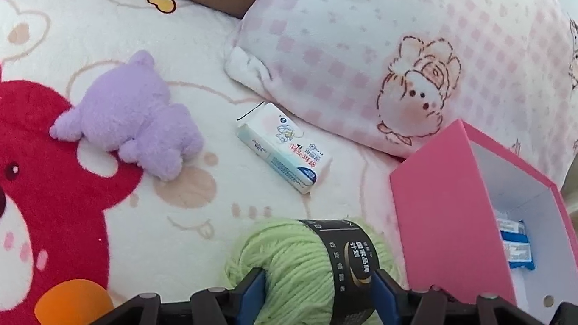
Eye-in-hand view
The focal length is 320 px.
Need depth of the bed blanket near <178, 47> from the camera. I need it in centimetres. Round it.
27 cm
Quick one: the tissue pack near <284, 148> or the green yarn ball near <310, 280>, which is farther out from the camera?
the tissue pack
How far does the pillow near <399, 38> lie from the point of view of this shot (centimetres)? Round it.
30 cm
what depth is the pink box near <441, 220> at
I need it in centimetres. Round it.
27 cm
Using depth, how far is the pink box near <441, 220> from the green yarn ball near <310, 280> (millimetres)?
178 mm
